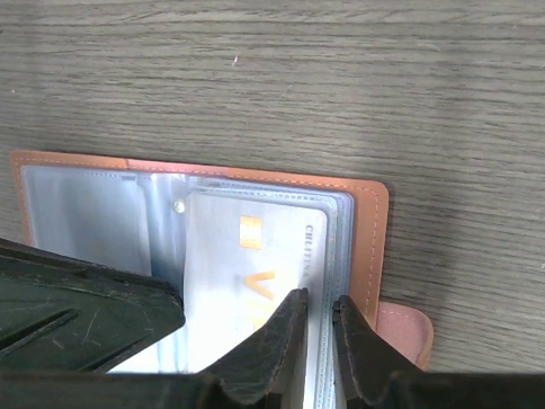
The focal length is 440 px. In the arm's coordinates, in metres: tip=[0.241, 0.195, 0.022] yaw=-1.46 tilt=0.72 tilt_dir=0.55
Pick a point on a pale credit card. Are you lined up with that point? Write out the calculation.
Pale credit card: pixel (253, 250)
Where the gripper would land, going straight down: (319, 303)
Error right in the picture: about -0.023 m
Error up in the picture: about 0.017 m
Picture right, in the arm's axes = (cos(yaw), sin(yaw)) = (cos(-1.46), sin(-1.46)) = (0.111, -0.994)
Picture up, in the arm's axes = (-sin(yaw), cos(yaw)) = (0.994, 0.111)
Move = error right * picture right + error up * picture up = -0.023 * (0.111, -0.994) + 0.017 * (0.994, 0.111) = (0.014, 0.025) m
Goal = tip + move = (0.241, 0.195) + (0.014, 0.025) = (0.255, 0.220) m
Length of the move = sqrt(0.014^2 + 0.025^2) = 0.029 m
Lined up (within 0.02 m)? 0.029 >= 0.02, so no
